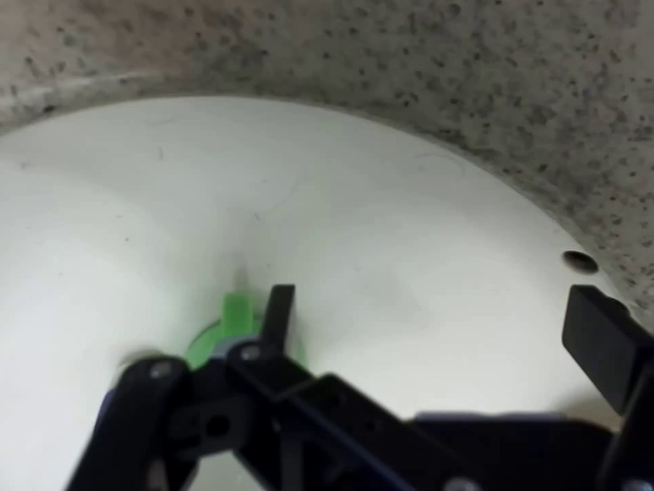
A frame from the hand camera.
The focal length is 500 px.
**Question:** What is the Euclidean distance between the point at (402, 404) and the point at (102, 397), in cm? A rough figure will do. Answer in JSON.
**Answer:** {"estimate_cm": 17}

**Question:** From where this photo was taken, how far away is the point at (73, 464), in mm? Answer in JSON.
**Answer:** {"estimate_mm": 286}

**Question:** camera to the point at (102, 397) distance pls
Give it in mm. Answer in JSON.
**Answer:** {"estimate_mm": 279}

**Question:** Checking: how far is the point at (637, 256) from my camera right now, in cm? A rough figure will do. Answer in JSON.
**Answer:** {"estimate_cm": 20}

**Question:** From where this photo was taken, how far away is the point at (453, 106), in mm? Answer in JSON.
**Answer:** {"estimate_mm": 166}

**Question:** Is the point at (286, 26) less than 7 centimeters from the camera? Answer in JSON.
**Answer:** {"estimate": false}

